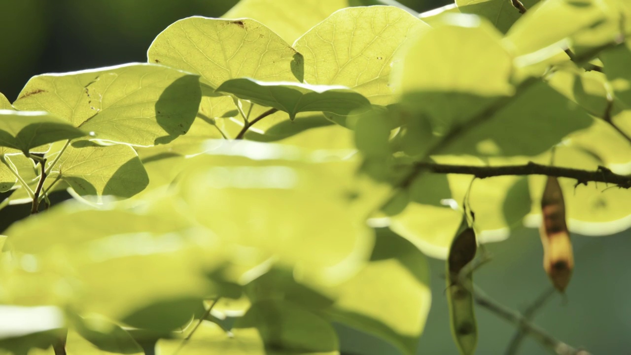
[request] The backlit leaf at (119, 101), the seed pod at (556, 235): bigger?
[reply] the backlit leaf
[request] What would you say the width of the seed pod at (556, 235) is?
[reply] 1.5 cm
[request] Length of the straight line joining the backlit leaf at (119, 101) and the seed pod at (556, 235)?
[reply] 24.9 cm
